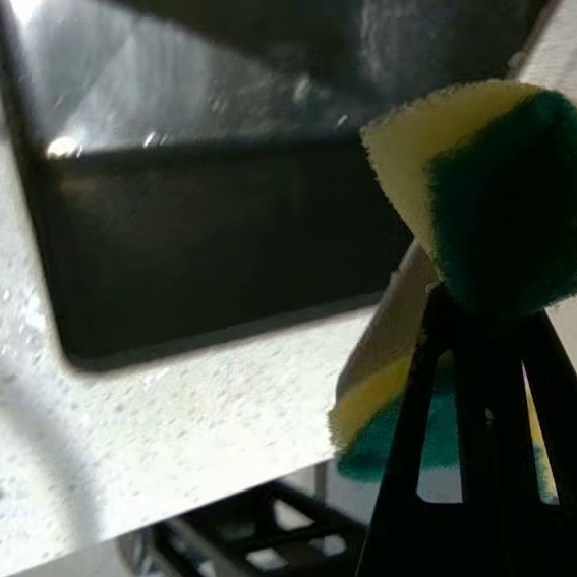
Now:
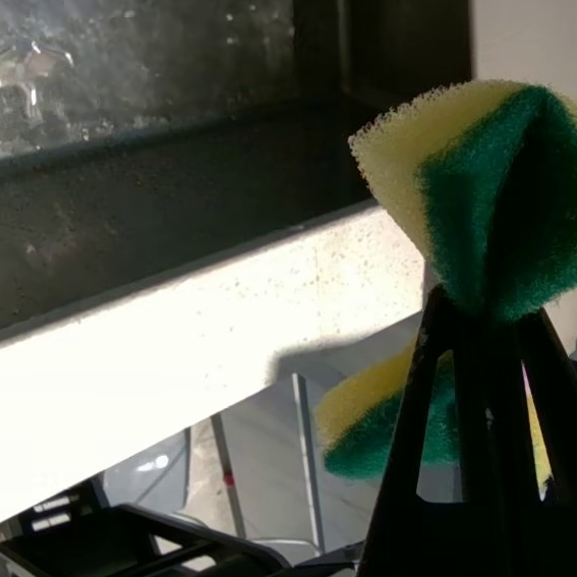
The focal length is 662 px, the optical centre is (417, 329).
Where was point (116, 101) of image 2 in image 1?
[374, 95]
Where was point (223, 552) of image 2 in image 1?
[352, 537]
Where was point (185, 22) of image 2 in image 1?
[450, 29]
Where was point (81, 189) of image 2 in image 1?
[340, 178]
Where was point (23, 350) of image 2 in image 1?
[318, 337]
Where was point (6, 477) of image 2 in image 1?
[267, 450]
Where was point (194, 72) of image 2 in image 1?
[446, 77]
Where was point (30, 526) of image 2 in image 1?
hidden
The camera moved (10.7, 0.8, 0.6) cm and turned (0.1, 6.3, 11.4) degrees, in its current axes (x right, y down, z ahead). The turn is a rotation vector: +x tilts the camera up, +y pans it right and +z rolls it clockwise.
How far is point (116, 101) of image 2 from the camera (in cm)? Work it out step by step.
Same point in image 1: (374, 95)
Lens distortion: small
Corrected for the turn = (374, 95) rotated by (-0.1, -6.3, -11.4) degrees = (254, 113)
Disparity in x = 254 - 116 = 138 px
Pixels from centre = 254 - 417 = -163 px
Depth = (focal length * move right - pixels from centre * move ahead) / disparity = (662 * 10.7 - (-163) * 0.6) / 138 = (7083.4 - (-97.8)) / 138 = 7181.2 / 138 = 52.0 cm
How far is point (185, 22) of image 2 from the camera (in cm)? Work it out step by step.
Same point in image 1: (450, 29)
Lens distortion: small
Corrected for the turn = (450, 29) rotated by (-0.1, -6.3, -11.4) degrees = (317, 35)
Disparity in x = 317 - 185 = 132 px
Pixels from centre = 317 - 417 = -100 px
Depth = (focal length * move right - pixels from centre * move ahead) / disparity = (662 * 10.7 - (-100) * 0.6) / 132 = (7083.4 - (-60)) / 132 = 7143.4 / 132 = 54.1 cm
